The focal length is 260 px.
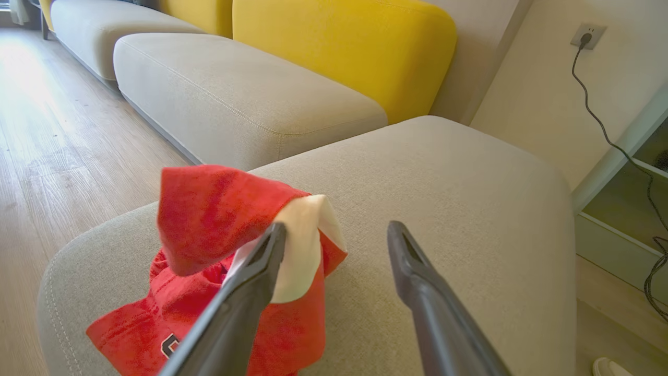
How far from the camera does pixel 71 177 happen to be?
767mm

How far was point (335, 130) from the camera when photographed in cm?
64.5

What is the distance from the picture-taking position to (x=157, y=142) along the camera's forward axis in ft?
3.273

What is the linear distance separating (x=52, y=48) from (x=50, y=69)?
445 millimetres

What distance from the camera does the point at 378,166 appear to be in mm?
457

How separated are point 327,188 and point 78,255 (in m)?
0.282

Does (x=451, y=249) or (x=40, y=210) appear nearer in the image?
(x=451, y=249)

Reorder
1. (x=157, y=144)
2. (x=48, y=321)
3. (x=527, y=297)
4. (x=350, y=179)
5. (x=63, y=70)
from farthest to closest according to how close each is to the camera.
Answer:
(x=63, y=70) > (x=157, y=144) > (x=350, y=179) > (x=527, y=297) > (x=48, y=321)

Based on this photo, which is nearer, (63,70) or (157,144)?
(157,144)

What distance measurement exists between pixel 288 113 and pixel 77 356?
0.518m

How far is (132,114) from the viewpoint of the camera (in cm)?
111.0

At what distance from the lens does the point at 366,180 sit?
0.415 meters

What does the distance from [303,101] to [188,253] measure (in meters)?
0.579

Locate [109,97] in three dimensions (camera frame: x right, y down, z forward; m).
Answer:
(-1.047, -0.425, 1.194)

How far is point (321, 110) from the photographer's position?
639 mm

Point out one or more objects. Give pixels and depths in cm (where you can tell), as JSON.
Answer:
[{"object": "soft red garment", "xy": [208, 220]}, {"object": "seat", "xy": [444, 209], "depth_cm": 38.8}]

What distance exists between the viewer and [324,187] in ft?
1.262

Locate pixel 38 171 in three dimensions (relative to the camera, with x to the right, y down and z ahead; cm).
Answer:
(-90.3, -4.9, 76.1)
